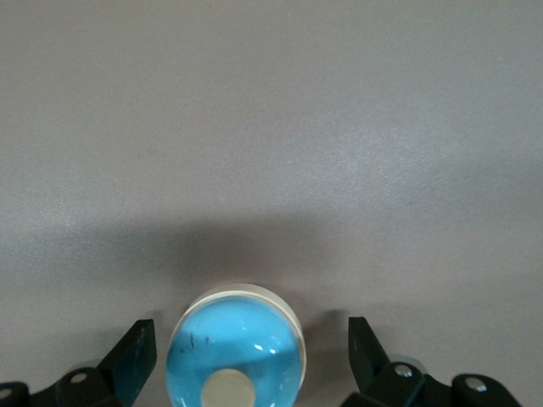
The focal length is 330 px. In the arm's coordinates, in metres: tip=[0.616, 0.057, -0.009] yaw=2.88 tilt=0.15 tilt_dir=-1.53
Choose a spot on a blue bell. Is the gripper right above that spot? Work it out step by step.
Blue bell: pixel (235, 351)
Where the gripper would land: (251, 324)
Error right in the picture ≈ -0.003 m
Error up in the picture ≈ 0.002 m
Picture right, in the arm's axes = (cos(yaw), sin(yaw)) = (cos(2.88), sin(2.88)) = (-0.966, 0.259)
Picture up, in the arm's axes = (-sin(yaw), cos(yaw)) = (-0.259, -0.966)
Move = error right * picture right + error up * picture up = -0.003 * (-0.966, 0.259) + 0.002 * (-0.259, -0.966) = (0.002, -0.003) m
Goal = tip + move = (0.616, 0.057) + (0.002, -0.003) = (0.618, 0.054) m
Distance to move = sqrt(0.002^2 + (-0.003)^2) = 0.004 m
Lined up (within 0.02 m)? 0.004 < 0.02, so yes
